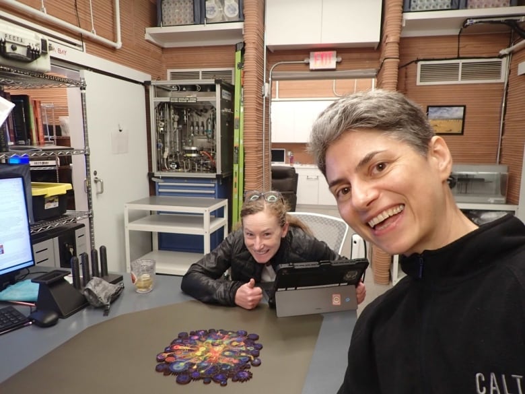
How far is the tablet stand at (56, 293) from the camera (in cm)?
133.5
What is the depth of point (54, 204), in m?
1.937
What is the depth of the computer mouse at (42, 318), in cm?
127.2
